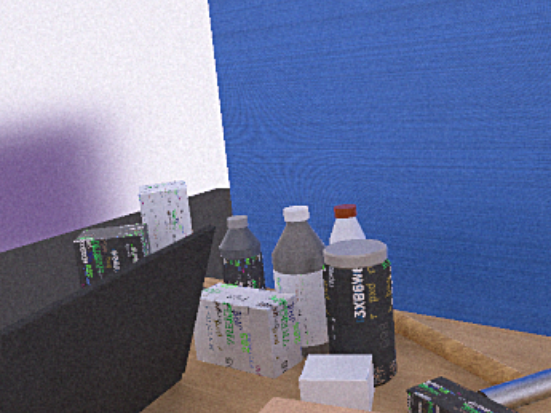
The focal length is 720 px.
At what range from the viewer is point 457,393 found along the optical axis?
0.683m

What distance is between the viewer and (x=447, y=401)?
2.198 ft

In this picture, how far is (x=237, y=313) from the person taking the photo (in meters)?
0.837

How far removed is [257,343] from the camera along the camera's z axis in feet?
2.716

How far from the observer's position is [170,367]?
0.804 m

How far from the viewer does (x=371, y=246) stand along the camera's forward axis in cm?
77.7

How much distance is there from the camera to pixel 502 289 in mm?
1100

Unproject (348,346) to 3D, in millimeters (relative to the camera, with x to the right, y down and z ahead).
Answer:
(78, 150, 770)

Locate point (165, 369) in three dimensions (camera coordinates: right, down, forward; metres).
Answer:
(-0.123, 0.182, 0.794)

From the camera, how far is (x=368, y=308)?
758 mm
